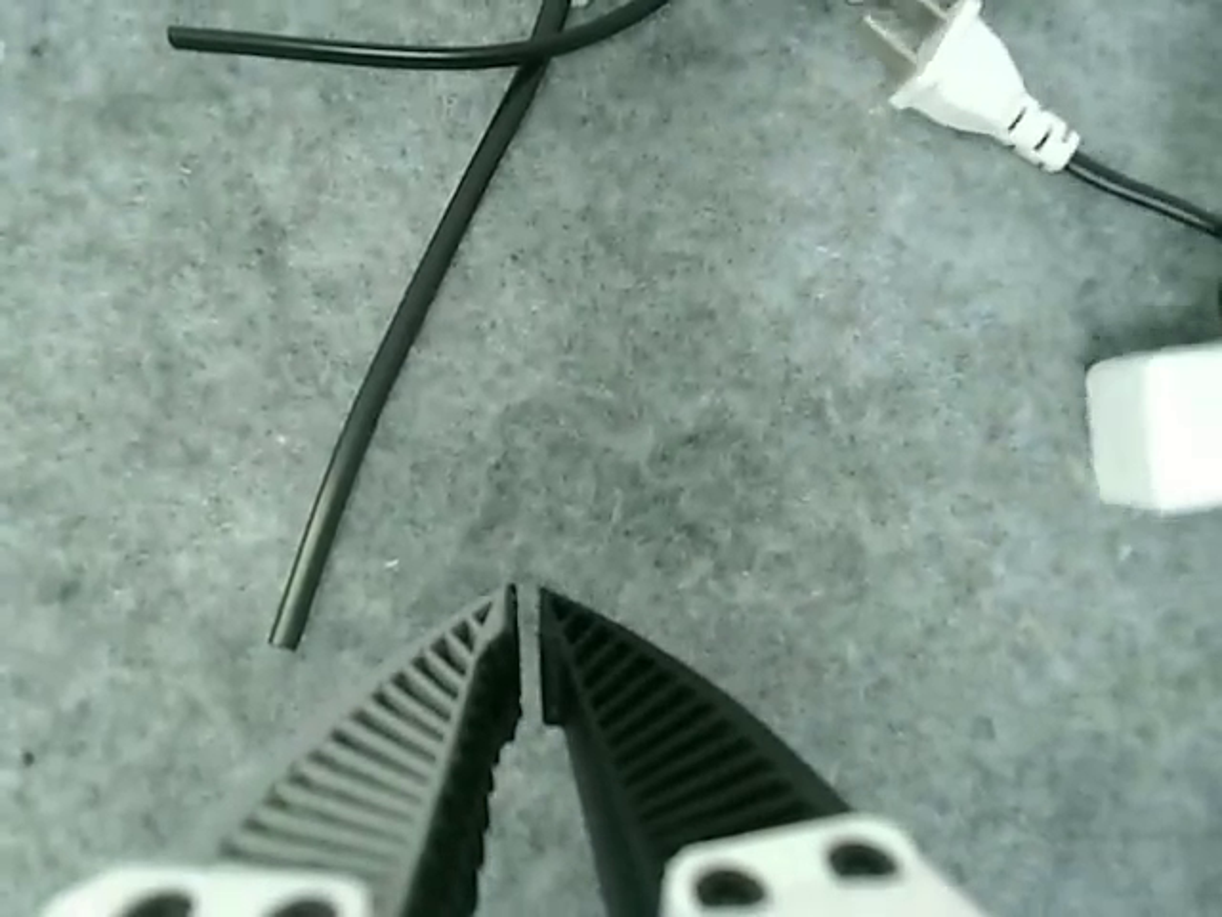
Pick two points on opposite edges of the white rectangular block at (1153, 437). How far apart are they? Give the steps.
Real size: about 3.2 cm
Edges: (1153, 352), (1153, 511)
Size in the image = 511 - 352 = 159 px
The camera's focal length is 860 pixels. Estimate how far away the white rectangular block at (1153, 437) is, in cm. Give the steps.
Distance = focal length * real size / size in the image = 860 * 3.2 / 159 = 17.3 cm
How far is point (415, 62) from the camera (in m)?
0.169
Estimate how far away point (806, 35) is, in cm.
18.3
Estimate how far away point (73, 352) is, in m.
0.155
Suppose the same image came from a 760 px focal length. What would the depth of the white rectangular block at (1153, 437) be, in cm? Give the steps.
Distance = focal length * real size / size in the image = 760 * 3.2 / 159 = 15.3 cm
